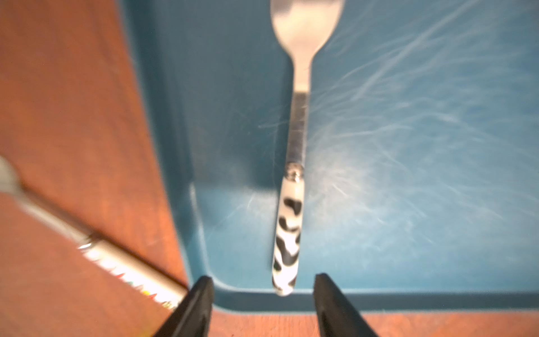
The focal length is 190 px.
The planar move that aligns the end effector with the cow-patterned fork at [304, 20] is 1.2 centimetres to the right and 10.1 centimetres up.
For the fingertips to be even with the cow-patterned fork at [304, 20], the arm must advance 1.1 centimetres.
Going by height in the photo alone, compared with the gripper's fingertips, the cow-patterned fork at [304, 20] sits higher.
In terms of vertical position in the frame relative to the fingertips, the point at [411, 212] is further up.
